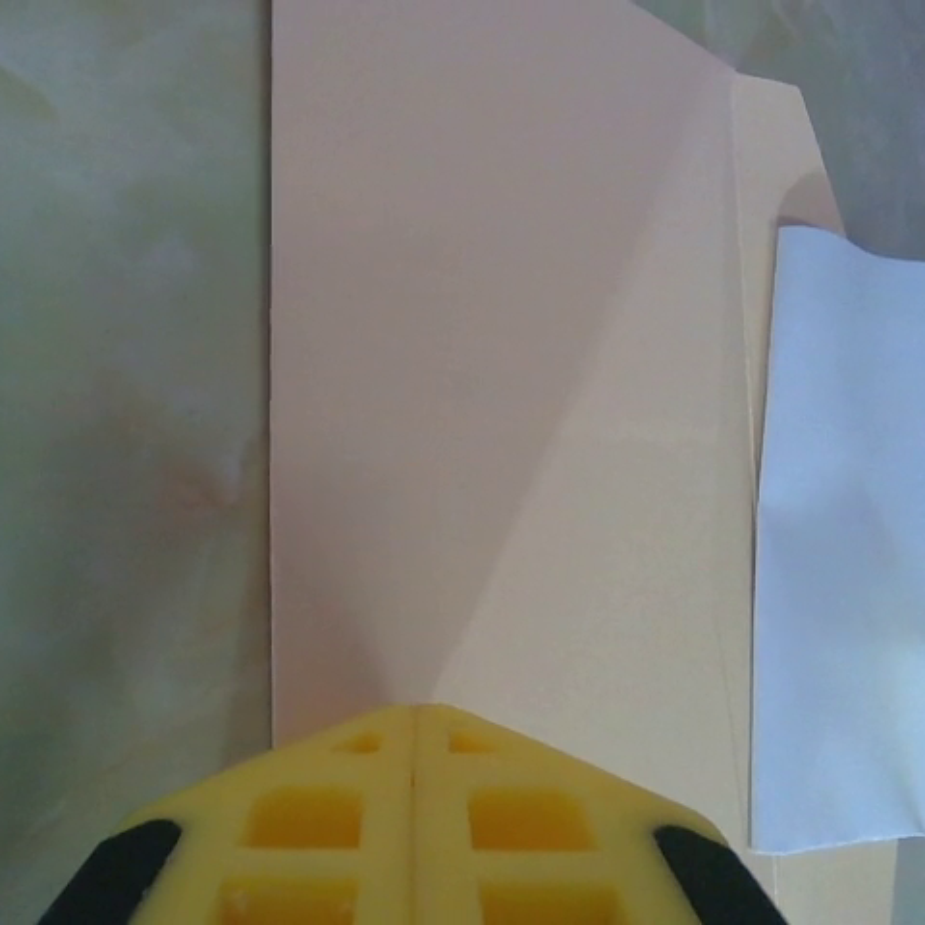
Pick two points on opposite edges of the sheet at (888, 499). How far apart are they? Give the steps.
True size ≈ 13.1 cm
Edges: (886, 838), (891, 262)
Size in pixels = √((891 - 886)² + (838 - 262)²) = 576 px
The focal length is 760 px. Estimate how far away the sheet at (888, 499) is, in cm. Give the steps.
Distance = focal length · true size / size in pixels = 760 · 13.1 / 576 = 17.3 cm
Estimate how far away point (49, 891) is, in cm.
7.2
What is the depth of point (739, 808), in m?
0.144
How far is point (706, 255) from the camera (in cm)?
15.0
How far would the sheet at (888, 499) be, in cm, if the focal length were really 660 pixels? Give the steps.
Distance = focal length · true size / size in pixels = 660 · 13.1 / 576 = 15.0 cm
